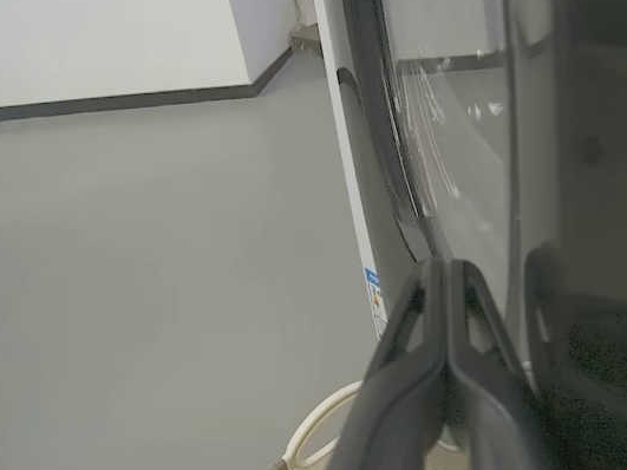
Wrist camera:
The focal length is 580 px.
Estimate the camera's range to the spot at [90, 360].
Approximately 32.9 in.
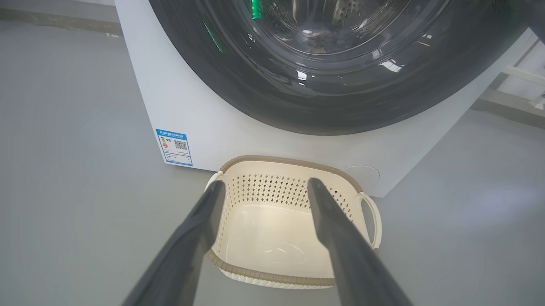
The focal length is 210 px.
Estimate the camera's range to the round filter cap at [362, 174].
Approximately 19.2 in.
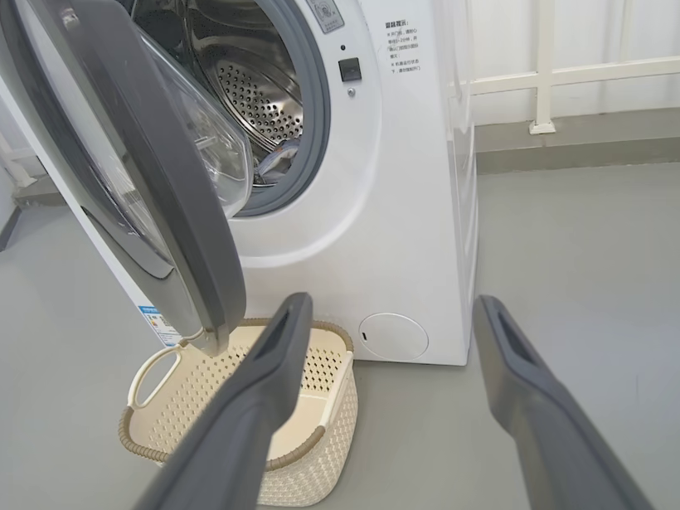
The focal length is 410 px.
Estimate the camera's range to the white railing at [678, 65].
Approximately 36.6 in.
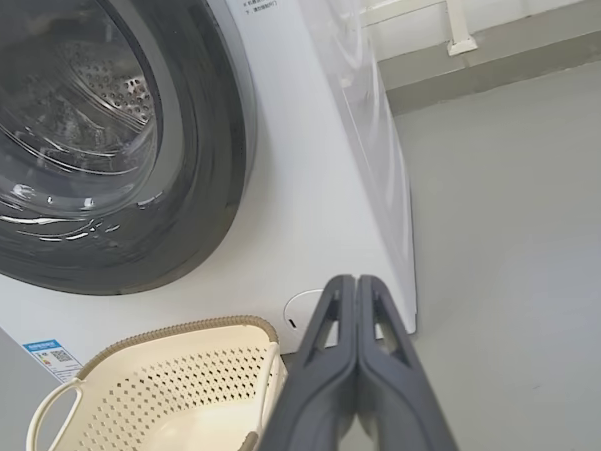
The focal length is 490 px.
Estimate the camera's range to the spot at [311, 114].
Approximately 18.2 in.
